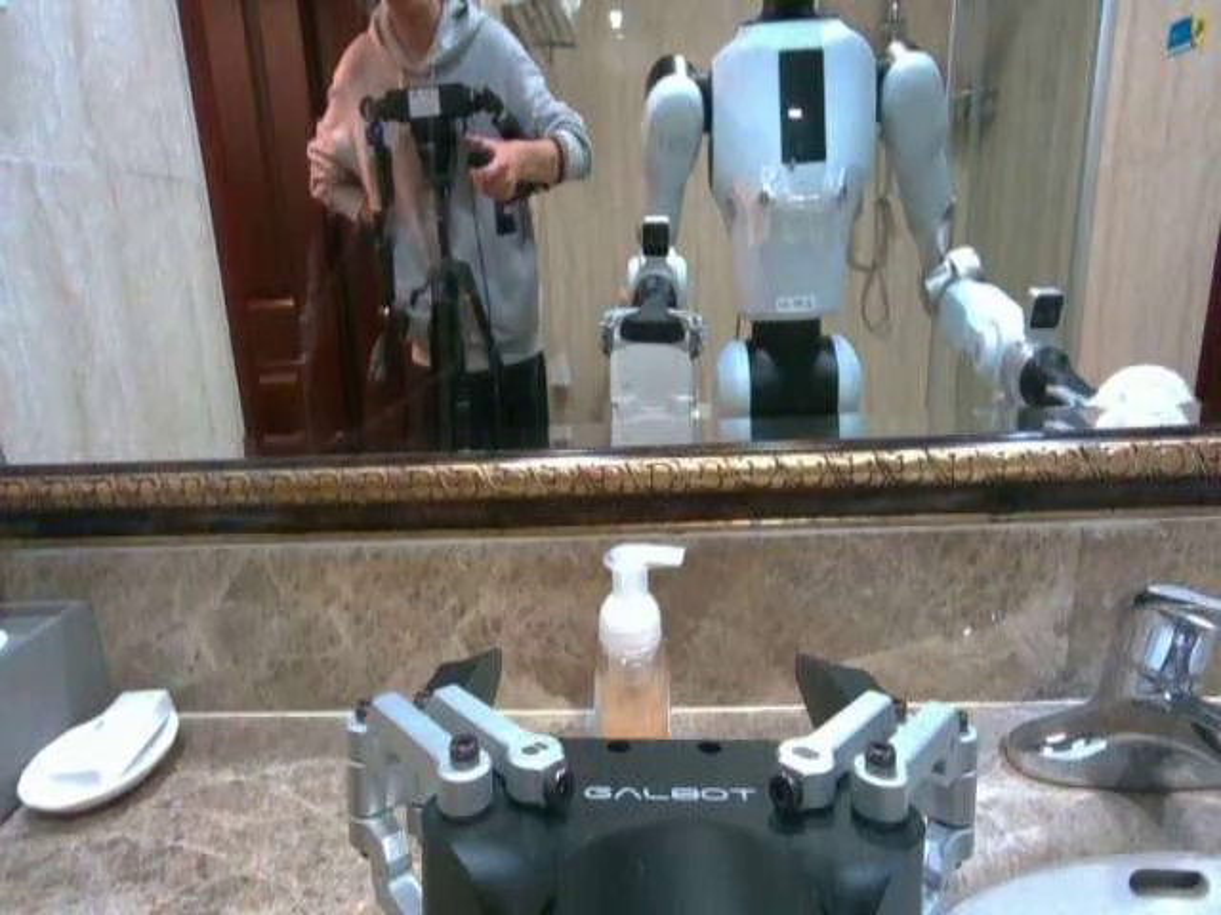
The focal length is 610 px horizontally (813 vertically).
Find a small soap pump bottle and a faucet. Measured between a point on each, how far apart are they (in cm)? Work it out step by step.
Small soap pump bottle: pixel (634, 671), depth ≈ 39.0 cm
Faucet: pixel (1147, 734), depth ≈ 39.8 cm
Difference in the image plane ≈ 33.7 cm
Depth difference = 39.8 - 39.0 = 0.8 cm
Total distance = √(difference in the image plane² + depth difference²) = √(33.7² + 0.8²) = 33.7 cm
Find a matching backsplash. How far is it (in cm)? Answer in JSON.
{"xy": [981, 610], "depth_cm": 48.5}
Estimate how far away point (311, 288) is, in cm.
168.1
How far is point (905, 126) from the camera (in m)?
1.001
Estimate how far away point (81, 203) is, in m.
0.813
